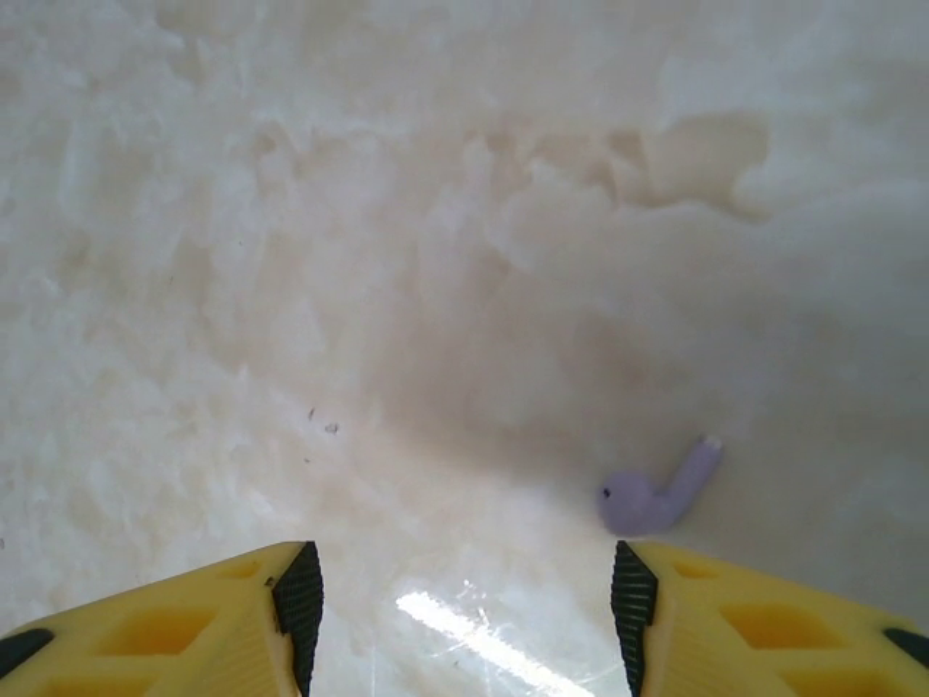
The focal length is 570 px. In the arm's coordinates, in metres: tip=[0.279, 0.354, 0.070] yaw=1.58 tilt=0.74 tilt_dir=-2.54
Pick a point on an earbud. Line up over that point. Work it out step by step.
Earbud: at (633, 508)
Spot straight below the gripper: (573, 522)
Offset right in the picture: about 0.016 m
Offset up in the picture: about 0.004 m
Picture right, in the arm's axes = (cos(yaw), sin(yaw)) = (cos(1.58), sin(1.58)) = (-0.009, 1.000)
Picture up, in the arm's axes = (-sin(yaw), cos(yaw)) = (-1.000, -0.009)
Move = offset right * picture right + offset up * picture up = 0.016 * (-0.009, 1.000) + 0.004 * (-1.000, -0.009) = (-0.004, 0.016) m
New position = tip + move = (0.279, 0.354) + (-0.004, 0.016) = (0.275, 0.370) m
Length of the move = sqrt((-0.004)^2 + 0.016^2) = 0.016 m
Lined up before moving (within 0.02 m)? 0.016 < 0.02, so yes
